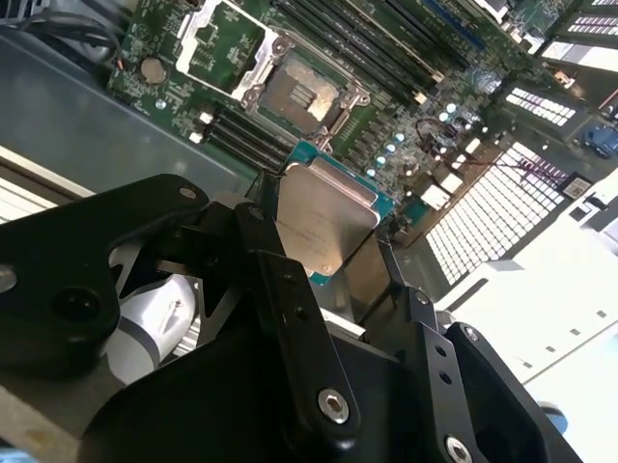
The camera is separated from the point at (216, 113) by 33 centimeters.
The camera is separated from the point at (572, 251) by 45 centimeters.
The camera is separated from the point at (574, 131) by 24 centimeters.
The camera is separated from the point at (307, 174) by 14 centimeters.
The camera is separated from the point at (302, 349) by 7 centimeters.
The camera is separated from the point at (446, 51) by 31 centimeters.
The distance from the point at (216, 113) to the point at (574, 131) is 27 centimeters.
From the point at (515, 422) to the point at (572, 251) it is 45 centimeters.
